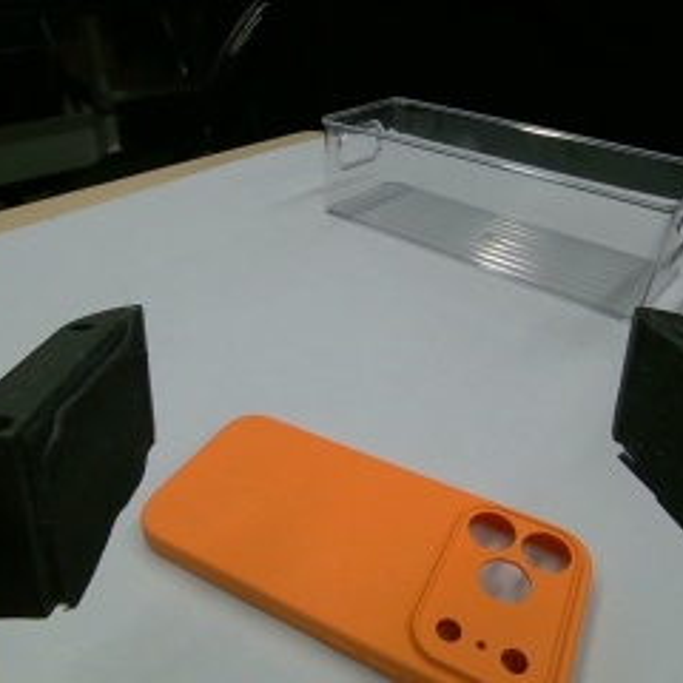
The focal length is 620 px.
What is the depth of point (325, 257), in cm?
43.2
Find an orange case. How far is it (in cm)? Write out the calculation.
Pixel: (433, 581)
Edge pixels: (165, 484), (575, 640)
Size in the image = √((575 − 165)² + (640 − 484)²) = 439 px
Real size ≈ 15.1 cm
Depth = focal length × real size / size in the image = 620 × 15.1 / 439 = 21.3 cm
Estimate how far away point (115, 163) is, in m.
1.242
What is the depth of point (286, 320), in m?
0.363
